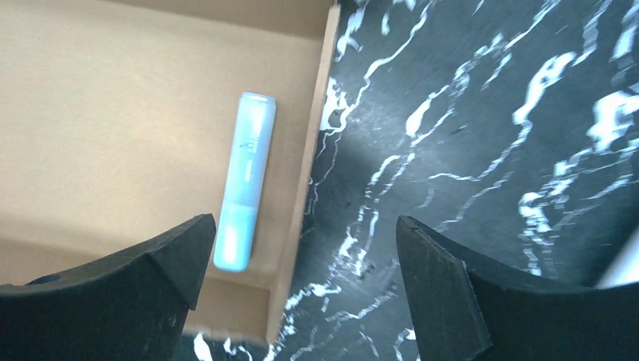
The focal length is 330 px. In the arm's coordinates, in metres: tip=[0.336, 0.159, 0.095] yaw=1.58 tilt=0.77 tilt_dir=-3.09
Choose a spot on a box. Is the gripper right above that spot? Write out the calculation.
Box: pixel (127, 71)
Where the gripper would land: (312, 197)
Offset right in the image ≈ -0.123 m
Offset up in the image ≈ 0.086 m
Image right, in the arm's axes = (cos(yaw), sin(yaw)) = (cos(1.58), sin(1.58)) = (-0.009, 1.000)
Image up, in the arm's axes = (-sin(yaw), cos(yaw)) = (-1.000, -0.009)
Move = offset right × image right + offset up × image up = -0.123 × (-0.009, 1.000) + 0.086 × (-1.000, -0.009) = (-0.085, -0.124) m
Target = tip + move = (0.336, 0.159) + (-0.085, -0.124) = (0.251, 0.035) m
Length of the move = √((-0.085)² + (-0.124)²) = 0.150 m
Lined up (within 0.02 m)? 0.150 ≥ 0.02, so no
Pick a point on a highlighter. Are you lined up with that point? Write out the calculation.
Highlighter: pixel (256, 109)
Where the gripper would land: (312, 197)
Offset right in the image ≈ -0.034 m
Offset up in the image ≈ 0.058 m
Image right, in the arm's axes = (cos(yaw), sin(yaw)) = (cos(1.58), sin(1.58)) = (-0.009, 1.000)
Image up, in the arm's axes = (-sin(yaw), cos(yaw)) = (-1.000, -0.009)
Move = offset right × image right + offset up × image up = -0.034 × (-0.009, 1.000) + 0.058 × (-1.000, -0.009) = (-0.058, -0.035) m
Target = tip + move = (0.336, 0.159) + (-0.058, -0.035) = (0.278, 0.124) m
Length of the move = √((-0.058)² + (-0.035)²) = 0.068 m
Lined up (within 0.02 m)? 0.068 ≥ 0.02, so no
